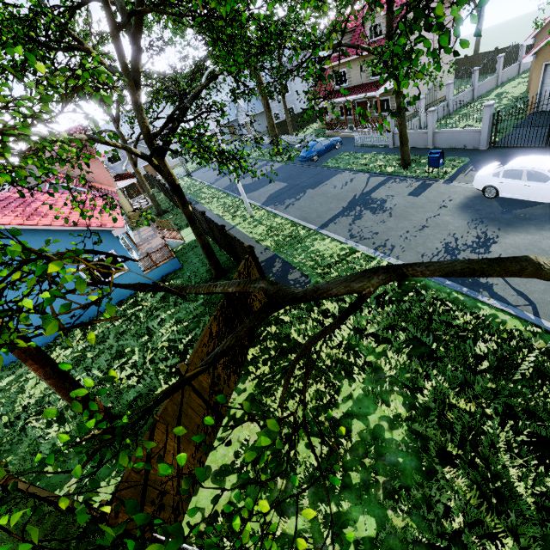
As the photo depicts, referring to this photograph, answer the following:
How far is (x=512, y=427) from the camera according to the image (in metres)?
6.05

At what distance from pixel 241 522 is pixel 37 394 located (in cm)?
1088

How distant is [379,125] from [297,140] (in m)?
31.1

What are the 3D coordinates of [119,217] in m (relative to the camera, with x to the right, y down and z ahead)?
(-8.80, -3.24, 15.60)

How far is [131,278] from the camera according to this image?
15750 mm

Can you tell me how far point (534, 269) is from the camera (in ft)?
9.08

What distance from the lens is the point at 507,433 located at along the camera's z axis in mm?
6000

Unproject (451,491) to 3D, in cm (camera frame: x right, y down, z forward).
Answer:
(352, 433, 549)

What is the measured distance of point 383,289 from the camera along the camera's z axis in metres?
10.5

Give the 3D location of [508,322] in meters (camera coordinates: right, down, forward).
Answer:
(6.72, 1.37, 7.93)

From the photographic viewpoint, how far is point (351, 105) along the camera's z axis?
26.3 m

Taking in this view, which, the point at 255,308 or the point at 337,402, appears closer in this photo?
the point at 337,402

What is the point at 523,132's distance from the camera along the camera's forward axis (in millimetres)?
16266

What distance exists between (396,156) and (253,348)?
17592mm

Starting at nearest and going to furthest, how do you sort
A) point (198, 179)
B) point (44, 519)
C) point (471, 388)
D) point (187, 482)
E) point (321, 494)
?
point (187, 482), point (321, 494), point (471, 388), point (44, 519), point (198, 179)

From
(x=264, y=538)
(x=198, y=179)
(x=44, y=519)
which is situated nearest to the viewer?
(x=264, y=538)

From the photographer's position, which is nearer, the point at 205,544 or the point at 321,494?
the point at 205,544

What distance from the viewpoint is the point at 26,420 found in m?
10.7

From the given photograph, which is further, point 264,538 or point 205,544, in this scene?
point 205,544

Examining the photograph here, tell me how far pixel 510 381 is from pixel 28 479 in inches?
555

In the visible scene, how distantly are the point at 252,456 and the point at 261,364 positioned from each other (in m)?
7.27

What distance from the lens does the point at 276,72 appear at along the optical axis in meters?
14.6

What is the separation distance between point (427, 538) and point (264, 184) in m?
24.6
